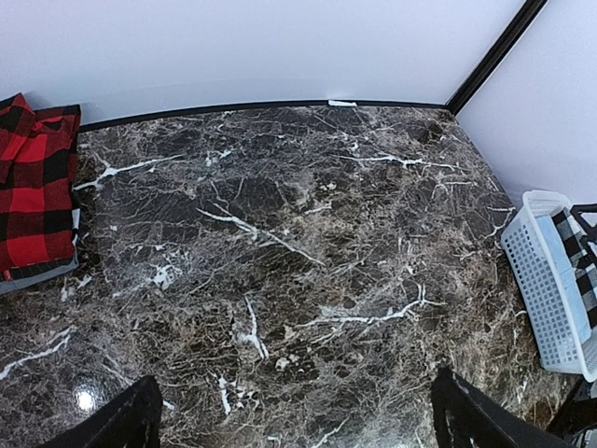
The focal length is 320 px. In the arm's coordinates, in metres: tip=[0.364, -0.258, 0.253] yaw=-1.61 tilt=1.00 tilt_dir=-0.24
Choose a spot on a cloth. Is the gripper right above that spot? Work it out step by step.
Cloth: at (38, 140)
Spot straight below the gripper: (226, 398)
Gap right in the picture ≈ -0.256 m
Gap up in the picture ≈ 0.230 m
Picture right, in the arm's axes = (cos(yaw), sin(yaw)) = (cos(-1.61), sin(-1.61)) = (-0.039, -0.999)
Picture up, in the arm's axes = (-sin(yaw), cos(yaw)) = (0.999, -0.039)
Move = gap right * picture right + gap up * picture up = -0.256 * (-0.039, -0.999) + 0.230 * (0.999, -0.039) = (0.240, 0.247) m
Goal = tip + move = (0.364, -0.258) + (0.240, 0.247) = (0.604, -0.011) m
Length of the move = sqrt(0.240^2 + 0.247^2) = 0.344 m
Lined up (within 0.02 m)? 0.344 >= 0.02, so no
